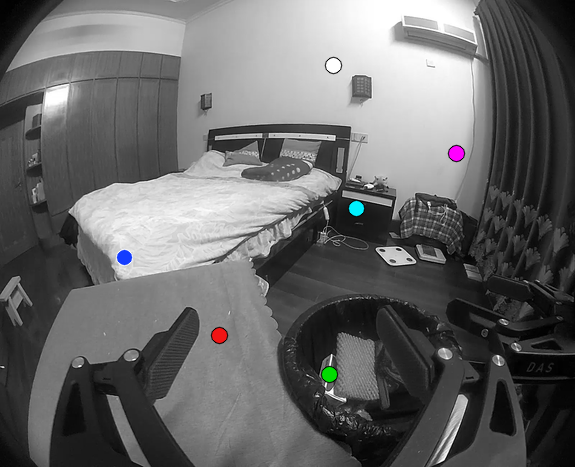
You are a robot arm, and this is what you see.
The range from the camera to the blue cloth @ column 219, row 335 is 38.1 cm.
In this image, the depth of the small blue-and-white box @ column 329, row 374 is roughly 36.3 cm.
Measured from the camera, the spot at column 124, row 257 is 58.1 cm away.
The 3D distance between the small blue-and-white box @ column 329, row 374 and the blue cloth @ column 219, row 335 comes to 22.3 cm.
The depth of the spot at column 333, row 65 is 168.4 cm.
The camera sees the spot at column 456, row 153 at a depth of 150.4 cm.
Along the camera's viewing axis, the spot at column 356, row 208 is 184.3 cm out.
